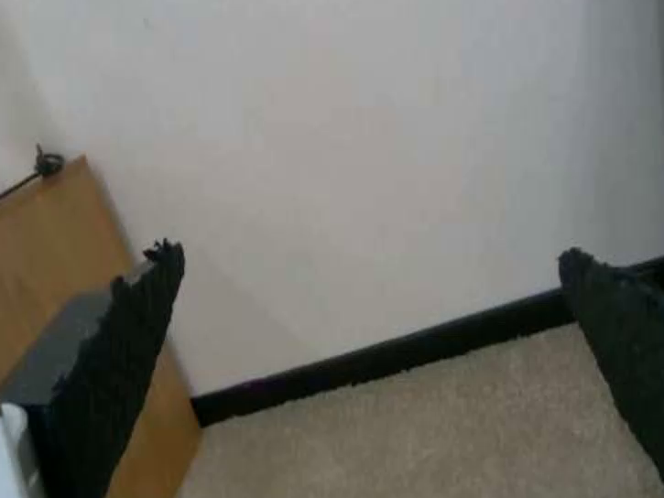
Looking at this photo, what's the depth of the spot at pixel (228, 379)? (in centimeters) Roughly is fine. 88 centimeters
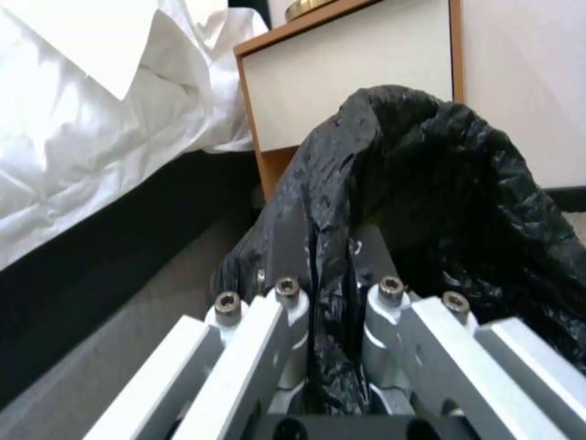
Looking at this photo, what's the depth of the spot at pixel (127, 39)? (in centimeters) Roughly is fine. 36 centimeters
